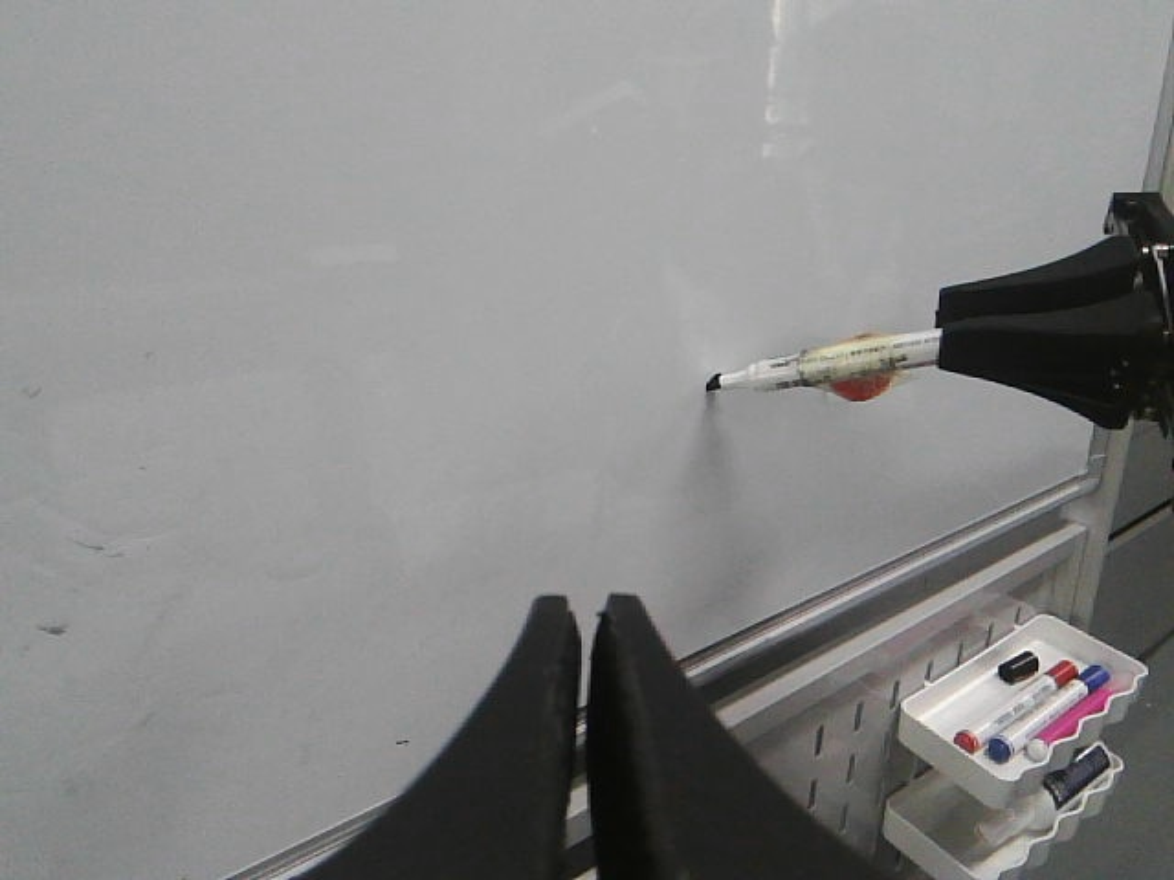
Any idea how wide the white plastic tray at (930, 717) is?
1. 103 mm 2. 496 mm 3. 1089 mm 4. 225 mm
1.
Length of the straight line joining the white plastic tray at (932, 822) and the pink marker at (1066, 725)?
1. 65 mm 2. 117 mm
2.
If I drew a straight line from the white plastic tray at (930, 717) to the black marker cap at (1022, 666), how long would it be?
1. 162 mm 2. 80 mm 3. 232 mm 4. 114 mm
4.
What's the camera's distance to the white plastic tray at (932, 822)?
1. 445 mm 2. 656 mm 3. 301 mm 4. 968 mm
2.
